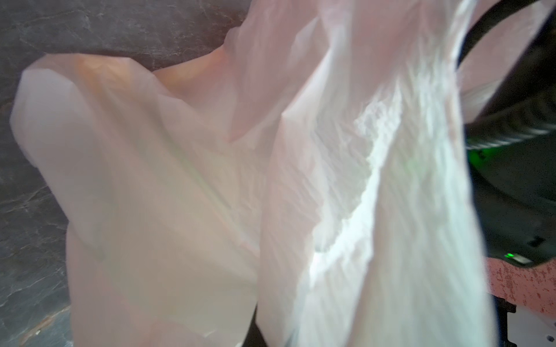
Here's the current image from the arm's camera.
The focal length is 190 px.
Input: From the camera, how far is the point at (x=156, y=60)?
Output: Approximately 8.8 in
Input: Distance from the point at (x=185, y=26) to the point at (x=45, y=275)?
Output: Approximately 10.8 in
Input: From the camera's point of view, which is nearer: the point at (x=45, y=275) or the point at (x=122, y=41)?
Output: The point at (x=45, y=275)
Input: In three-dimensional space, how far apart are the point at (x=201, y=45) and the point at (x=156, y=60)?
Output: Approximately 2.3 in
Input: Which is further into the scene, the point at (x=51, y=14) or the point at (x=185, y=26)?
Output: The point at (x=185, y=26)
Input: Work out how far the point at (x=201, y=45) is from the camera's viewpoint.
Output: Approximately 9.9 in
